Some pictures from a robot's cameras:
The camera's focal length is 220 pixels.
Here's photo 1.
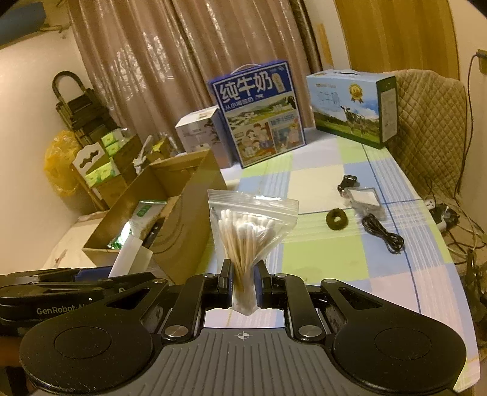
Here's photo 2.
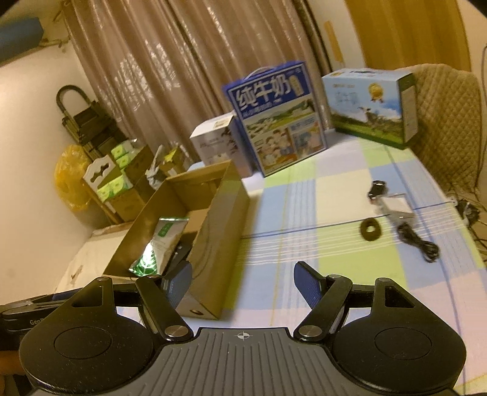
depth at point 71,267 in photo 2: 1287 mm
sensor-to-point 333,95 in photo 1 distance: 583 mm
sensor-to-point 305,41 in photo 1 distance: 1126 mm
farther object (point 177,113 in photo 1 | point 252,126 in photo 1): Point 177,113 in photo 1
